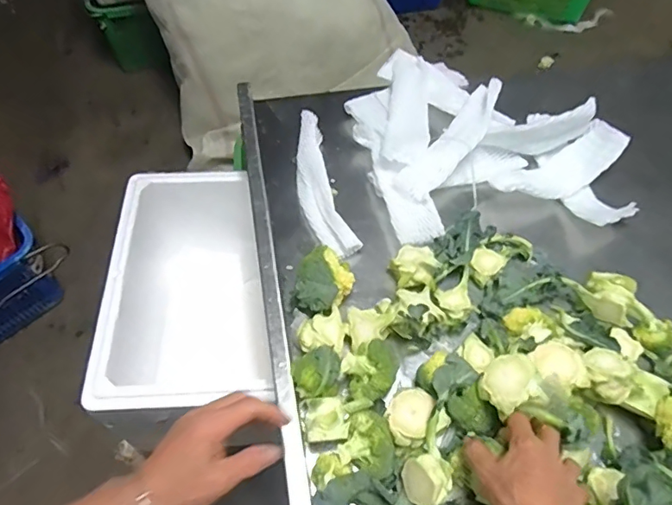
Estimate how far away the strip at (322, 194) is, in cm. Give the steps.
Endpoints: (301, 110), (353, 254)
Actual size ≈ 21.8 cm
Size in pixels = √((353 − 301)² + (254 − 110)²) = 153 px
Focal length ≈ 490 px
Depth = focal length × actual size ÷ size in pixels = 490 × 21.8 ÷ 153 = 69.8 cm
